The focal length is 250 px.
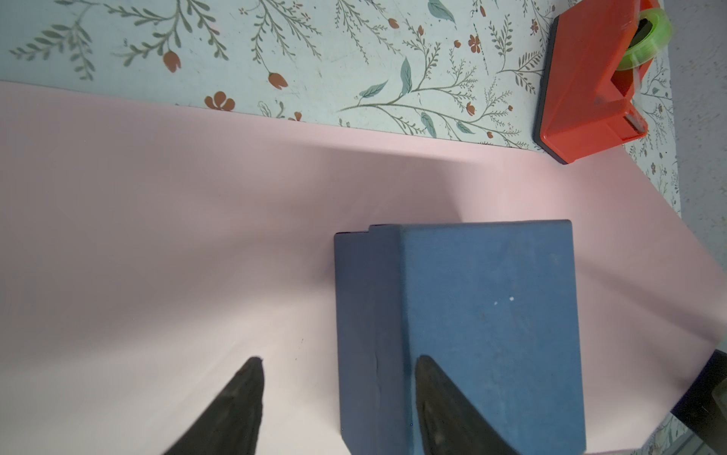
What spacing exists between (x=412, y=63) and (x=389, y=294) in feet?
0.575

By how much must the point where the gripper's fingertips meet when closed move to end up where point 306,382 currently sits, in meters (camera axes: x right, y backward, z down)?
(-0.024, -0.057, 0.038)

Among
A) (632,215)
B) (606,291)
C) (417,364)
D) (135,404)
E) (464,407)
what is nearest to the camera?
(464,407)

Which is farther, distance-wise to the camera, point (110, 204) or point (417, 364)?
point (110, 204)

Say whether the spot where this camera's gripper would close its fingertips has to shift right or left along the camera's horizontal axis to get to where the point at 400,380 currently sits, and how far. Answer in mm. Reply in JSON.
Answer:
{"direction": "right", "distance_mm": 22}

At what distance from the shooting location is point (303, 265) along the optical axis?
0.156m

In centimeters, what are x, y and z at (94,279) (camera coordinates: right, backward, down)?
(-11.8, -11.9, 2.4)

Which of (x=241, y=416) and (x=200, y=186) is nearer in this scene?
(x=241, y=416)

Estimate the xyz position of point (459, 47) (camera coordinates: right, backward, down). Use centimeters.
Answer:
(10.0, -22.3, -14.5)

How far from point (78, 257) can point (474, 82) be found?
0.969 feet

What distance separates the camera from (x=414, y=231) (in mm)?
108

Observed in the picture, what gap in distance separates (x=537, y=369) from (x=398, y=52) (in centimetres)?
21.5

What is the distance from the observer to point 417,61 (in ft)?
0.665

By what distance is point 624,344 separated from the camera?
11.75 inches

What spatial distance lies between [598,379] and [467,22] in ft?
1.202

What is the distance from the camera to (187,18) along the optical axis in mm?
141

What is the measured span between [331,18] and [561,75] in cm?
25.2

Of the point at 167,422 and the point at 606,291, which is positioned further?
the point at 606,291

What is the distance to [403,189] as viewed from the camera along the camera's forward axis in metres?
0.190

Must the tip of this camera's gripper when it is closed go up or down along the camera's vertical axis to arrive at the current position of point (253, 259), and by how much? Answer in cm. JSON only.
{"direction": "up", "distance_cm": 3.2}

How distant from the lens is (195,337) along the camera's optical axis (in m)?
0.132

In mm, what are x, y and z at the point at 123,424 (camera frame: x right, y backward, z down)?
(-105, -120, 88)

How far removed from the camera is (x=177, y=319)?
0.426 feet

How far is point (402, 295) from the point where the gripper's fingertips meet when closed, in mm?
34

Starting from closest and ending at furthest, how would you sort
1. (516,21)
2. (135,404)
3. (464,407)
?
(464,407), (135,404), (516,21)

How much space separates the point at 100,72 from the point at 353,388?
202 mm

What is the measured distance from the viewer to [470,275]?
0.393 feet
